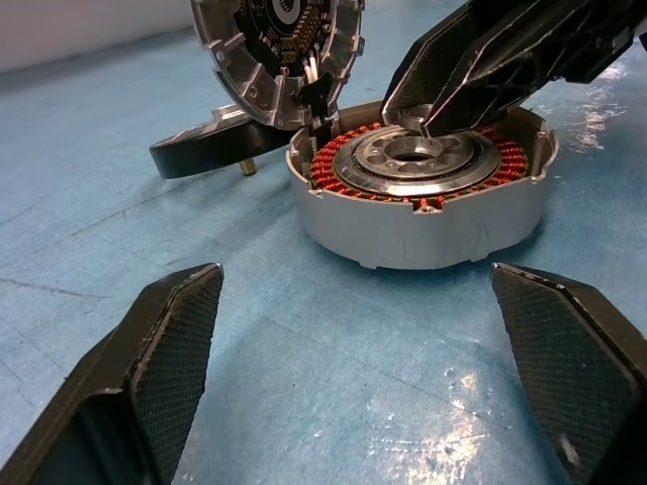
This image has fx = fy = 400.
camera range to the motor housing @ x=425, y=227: 4.5 inches
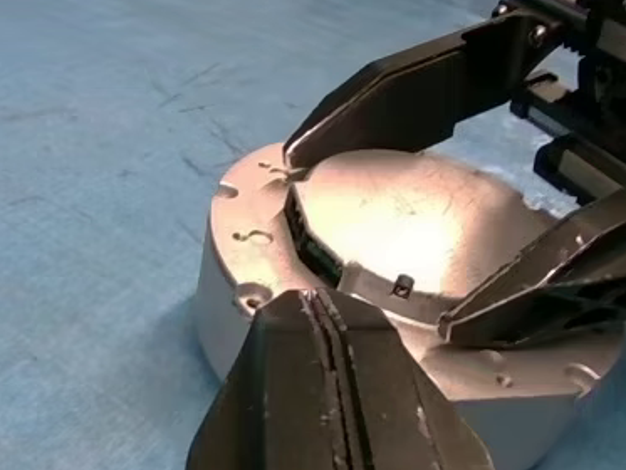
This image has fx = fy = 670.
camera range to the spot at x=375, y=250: 5.3 inches
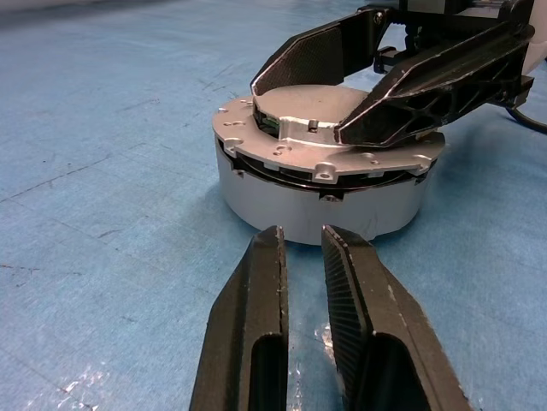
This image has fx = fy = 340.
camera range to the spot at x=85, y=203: 6.1 inches
